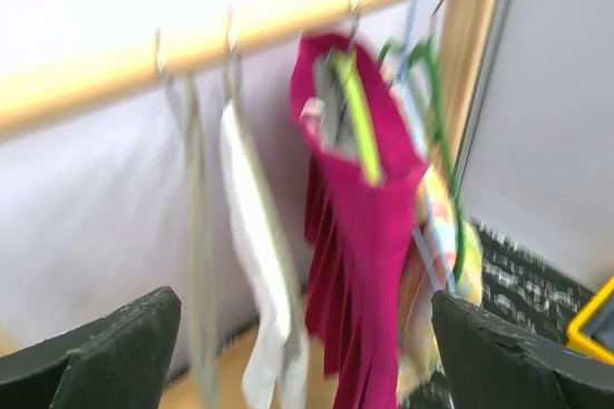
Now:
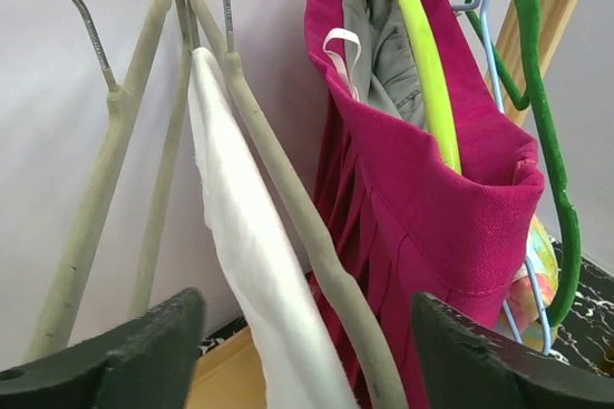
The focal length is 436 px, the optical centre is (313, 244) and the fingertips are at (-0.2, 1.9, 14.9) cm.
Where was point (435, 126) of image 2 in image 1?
[362, 159]
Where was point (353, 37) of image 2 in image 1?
[322, 105]
